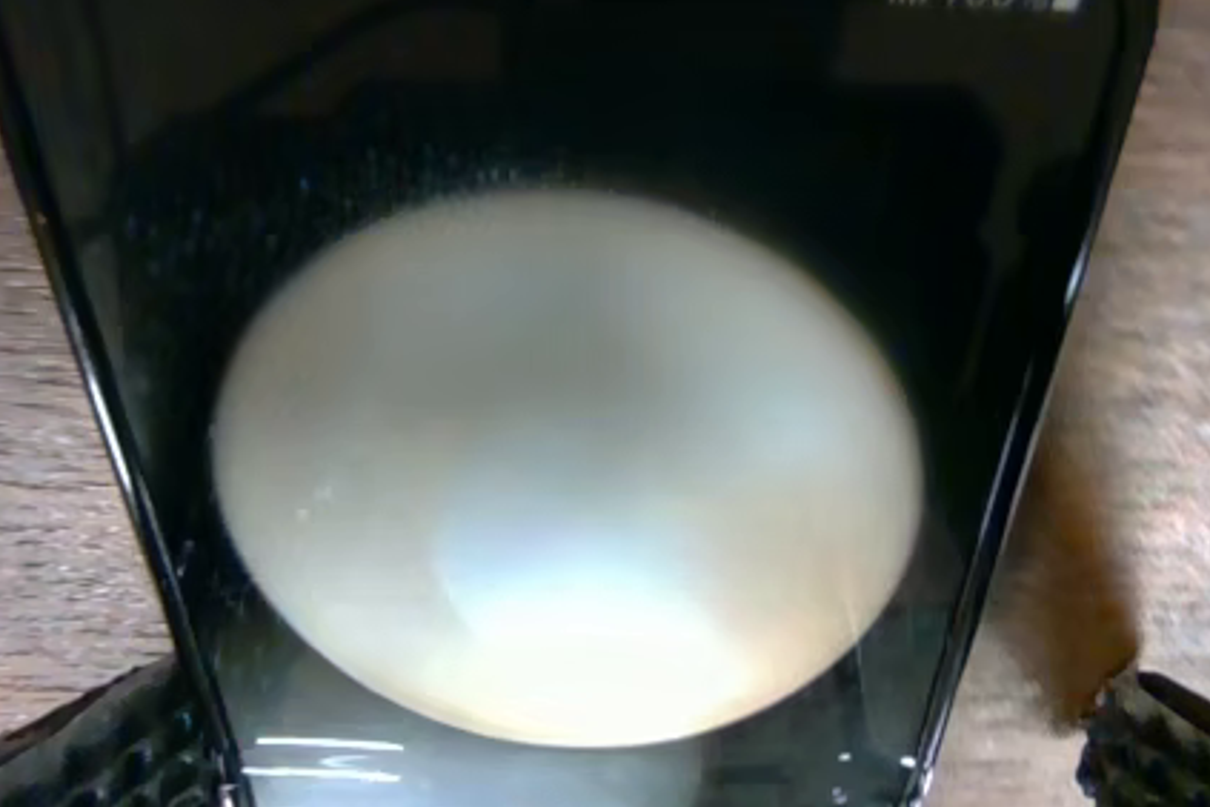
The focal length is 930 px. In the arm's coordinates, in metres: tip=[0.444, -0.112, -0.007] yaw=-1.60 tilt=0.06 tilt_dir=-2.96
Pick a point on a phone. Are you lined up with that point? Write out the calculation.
Phone: at (813, 55)
Spot straight below the gripper: (669, 713)
Offset right in the image ~ 0.009 m
Offset up in the image ~ 0.066 m
Image right, in the arm's axes = (cos(yaw), sin(yaw)) = (cos(-1.60), sin(-1.60)) = (-0.029, -1.000)
Image up, in the arm's axes = (-sin(yaw), cos(yaw)) = (1.000, -0.029)
Move = offset right * image right + offset up * image up = 0.009 * (-0.029, -1.000) + 0.066 * (1.000, -0.029) = (0.066, -0.011) m
Target = tip + move = (0.444, -0.112) + (0.066, -0.011) = (0.510, -0.123) m
Distance to move = sqrt(0.066**2 + (-0.011)**2) = 0.067 m
Lined up (within 0.02 m)? 0.067 >= 0.02, so no
